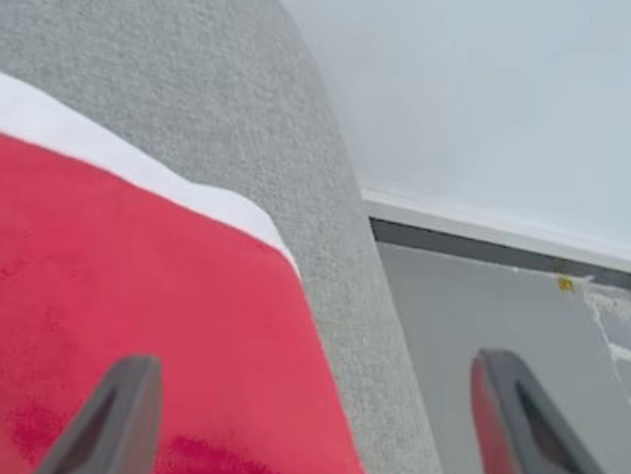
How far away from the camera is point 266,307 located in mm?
186

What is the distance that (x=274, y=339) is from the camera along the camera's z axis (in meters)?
0.184

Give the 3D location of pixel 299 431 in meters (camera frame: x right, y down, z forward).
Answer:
(-0.003, 0.044, 0.174)

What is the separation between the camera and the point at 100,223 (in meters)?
0.162

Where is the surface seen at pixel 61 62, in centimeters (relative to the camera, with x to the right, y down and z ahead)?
(-7.8, -5.3, 25.2)

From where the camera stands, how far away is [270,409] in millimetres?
172

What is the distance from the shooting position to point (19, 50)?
244 millimetres

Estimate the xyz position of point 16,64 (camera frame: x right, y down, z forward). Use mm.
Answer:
(-87, -50, 240)

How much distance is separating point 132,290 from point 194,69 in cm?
15.4

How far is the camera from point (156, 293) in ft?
0.542

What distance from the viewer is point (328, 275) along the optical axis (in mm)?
270

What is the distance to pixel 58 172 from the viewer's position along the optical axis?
6.23 inches

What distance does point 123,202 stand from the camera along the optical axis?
0.170m
